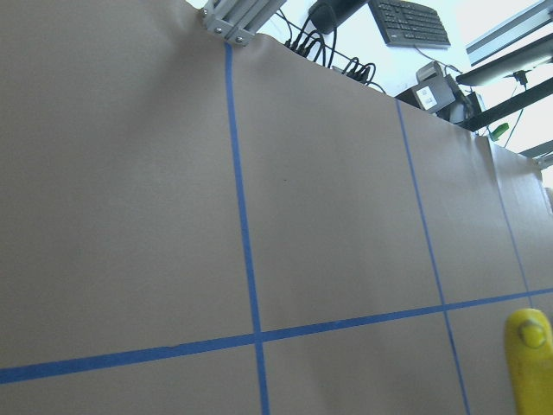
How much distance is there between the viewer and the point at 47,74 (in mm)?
357

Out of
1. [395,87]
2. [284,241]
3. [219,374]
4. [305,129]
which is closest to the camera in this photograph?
[219,374]

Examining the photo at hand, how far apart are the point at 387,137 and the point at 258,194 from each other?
34.3 cm

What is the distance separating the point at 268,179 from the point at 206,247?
0.426 feet

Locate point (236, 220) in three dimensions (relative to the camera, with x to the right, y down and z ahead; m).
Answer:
(-0.045, 0.013, 0.445)

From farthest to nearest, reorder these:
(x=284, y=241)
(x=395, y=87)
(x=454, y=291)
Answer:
1. (x=395, y=87)
2. (x=454, y=291)
3. (x=284, y=241)

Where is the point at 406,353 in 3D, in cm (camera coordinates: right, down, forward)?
(18.5, 20.4, 56.9)

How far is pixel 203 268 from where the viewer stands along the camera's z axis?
40.0cm

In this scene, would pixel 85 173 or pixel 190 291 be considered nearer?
pixel 85 173

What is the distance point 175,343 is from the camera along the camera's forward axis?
1.180 ft

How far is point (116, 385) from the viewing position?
0.318 m

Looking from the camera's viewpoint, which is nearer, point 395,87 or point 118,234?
point 118,234

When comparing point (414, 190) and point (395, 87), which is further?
point (395, 87)

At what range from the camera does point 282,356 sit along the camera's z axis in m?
0.429

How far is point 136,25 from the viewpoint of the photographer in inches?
17.14

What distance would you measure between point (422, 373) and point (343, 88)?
18.07 inches

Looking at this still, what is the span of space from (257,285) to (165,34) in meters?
0.303

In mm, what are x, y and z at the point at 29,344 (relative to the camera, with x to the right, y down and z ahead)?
(-179, 98, 289)

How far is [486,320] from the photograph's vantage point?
755 mm

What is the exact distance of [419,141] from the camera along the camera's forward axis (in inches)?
31.25

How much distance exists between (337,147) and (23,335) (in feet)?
1.514

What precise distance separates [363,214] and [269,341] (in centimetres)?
26.0

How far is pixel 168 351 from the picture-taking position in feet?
1.160
